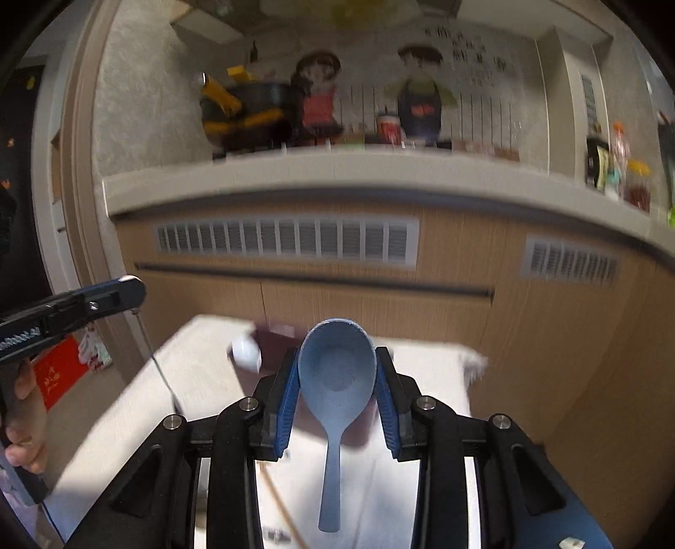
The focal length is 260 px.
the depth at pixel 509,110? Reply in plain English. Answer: Maybe 63.6cm.
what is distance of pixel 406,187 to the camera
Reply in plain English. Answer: 34.6cm.
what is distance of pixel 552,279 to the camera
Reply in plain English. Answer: 35.9cm, roughly.
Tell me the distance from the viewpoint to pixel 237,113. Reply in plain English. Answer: Pixel 237,113 sits about 49.3cm away.
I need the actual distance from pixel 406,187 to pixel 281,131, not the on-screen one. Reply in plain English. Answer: It's about 44.9cm.
